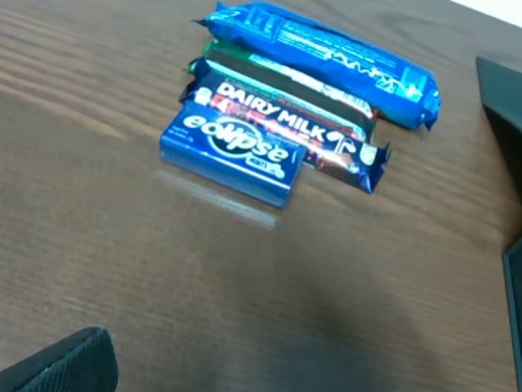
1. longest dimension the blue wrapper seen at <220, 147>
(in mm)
~78 mm
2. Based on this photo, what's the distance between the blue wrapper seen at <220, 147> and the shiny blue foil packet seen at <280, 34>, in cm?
~10.7 cm
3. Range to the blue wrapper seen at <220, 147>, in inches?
~10.3 in
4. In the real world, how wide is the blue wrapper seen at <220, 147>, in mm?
~40 mm
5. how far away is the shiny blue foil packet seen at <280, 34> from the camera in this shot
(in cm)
~32.2 cm
